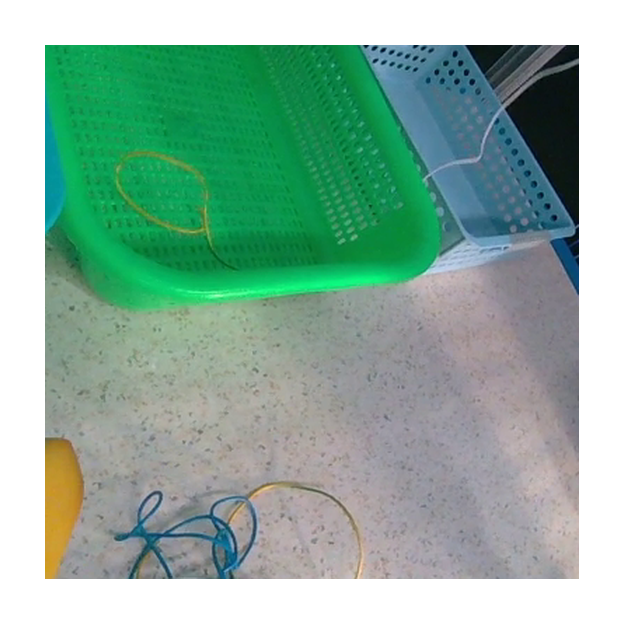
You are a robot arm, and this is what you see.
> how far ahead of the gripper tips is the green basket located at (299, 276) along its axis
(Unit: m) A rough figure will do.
Approx. 0.20 m.
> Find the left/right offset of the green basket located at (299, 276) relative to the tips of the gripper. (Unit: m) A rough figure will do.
0.03 m left to line up with the green basket located at (299, 276).
